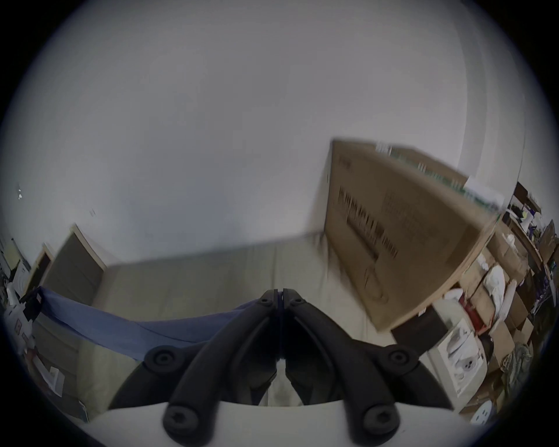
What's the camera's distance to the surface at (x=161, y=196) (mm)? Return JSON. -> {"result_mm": 586}
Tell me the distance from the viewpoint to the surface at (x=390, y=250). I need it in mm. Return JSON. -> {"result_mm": 391}
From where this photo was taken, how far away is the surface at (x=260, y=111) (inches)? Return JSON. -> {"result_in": 19.1}
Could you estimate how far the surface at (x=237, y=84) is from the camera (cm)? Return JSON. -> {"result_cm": 40.9}
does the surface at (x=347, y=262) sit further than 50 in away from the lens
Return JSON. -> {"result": false}
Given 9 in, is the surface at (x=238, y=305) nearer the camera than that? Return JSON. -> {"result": false}
